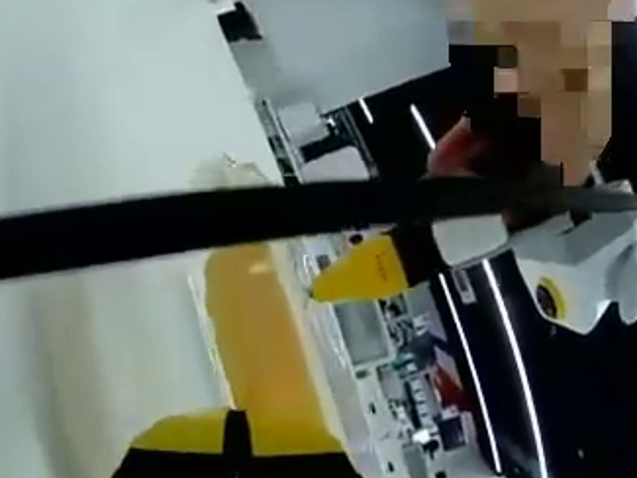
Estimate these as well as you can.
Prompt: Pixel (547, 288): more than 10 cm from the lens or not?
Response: yes

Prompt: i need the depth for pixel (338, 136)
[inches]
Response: 116.5 in

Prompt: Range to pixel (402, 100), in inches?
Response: 191.5 in

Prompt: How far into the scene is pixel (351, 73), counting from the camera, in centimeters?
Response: 339.4 cm

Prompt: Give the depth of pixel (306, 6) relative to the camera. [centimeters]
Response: 291.6 cm

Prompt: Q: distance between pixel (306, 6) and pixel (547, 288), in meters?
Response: 3.308 m

